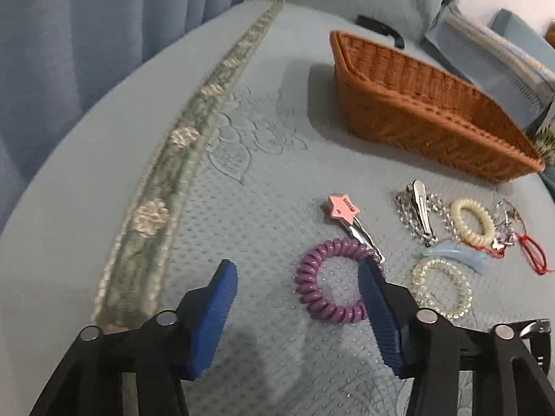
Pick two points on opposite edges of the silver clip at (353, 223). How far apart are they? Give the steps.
Real size ≈ 5.6 cm
Edges: (330, 196), (385, 258)
Size in pixels = √((385 - 330)² + (258 - 196)²) = 83 px
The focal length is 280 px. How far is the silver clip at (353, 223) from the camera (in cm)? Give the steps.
Distance = focal length × real size / size in pixels = 280 × 5.6 / 83 = 18.9 cm
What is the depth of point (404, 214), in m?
0.206
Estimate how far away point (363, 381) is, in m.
0.120
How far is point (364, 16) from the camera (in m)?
0.895
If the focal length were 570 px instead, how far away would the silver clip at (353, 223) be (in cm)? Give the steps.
Distance = focal length × real size / size in pixels = 570 × 5.6 / 83 = 38.5 cm
